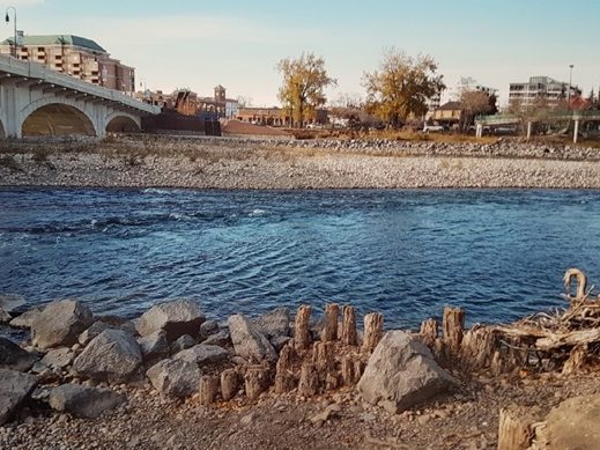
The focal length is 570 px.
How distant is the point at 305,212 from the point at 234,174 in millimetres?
11894

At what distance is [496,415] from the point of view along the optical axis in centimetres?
757

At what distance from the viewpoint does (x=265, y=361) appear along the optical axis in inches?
382

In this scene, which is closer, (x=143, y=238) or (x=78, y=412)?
(x=78, y=412)

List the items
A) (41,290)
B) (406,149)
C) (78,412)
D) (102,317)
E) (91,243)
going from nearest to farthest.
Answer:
(78,412), (102,317), (41,290), (91,243), (406,149)

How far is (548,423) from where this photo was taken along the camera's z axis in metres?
6.67

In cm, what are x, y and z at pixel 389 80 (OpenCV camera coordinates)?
(1169, -1901, 7516)

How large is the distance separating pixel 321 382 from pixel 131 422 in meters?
2.80

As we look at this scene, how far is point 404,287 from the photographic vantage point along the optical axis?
15.5 m

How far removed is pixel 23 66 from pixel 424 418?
40.8 m

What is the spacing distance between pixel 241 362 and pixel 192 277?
21.9ft

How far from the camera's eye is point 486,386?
8.43 meters

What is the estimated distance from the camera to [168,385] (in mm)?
8620

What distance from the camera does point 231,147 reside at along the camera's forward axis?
170ft

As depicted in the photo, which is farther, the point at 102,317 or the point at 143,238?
the point at 143,238

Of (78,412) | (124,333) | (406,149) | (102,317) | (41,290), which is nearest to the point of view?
(78,412)

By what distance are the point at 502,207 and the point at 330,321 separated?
962 inches

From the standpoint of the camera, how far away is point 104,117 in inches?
2324

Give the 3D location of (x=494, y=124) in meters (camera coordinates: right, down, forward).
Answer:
(27.24, -14.12, 80.65)

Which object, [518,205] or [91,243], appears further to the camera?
[518,205]

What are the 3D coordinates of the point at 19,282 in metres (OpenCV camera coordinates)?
(-7.58, 1.56, 15.10)

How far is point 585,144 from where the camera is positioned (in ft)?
217

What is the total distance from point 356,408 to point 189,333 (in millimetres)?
4347
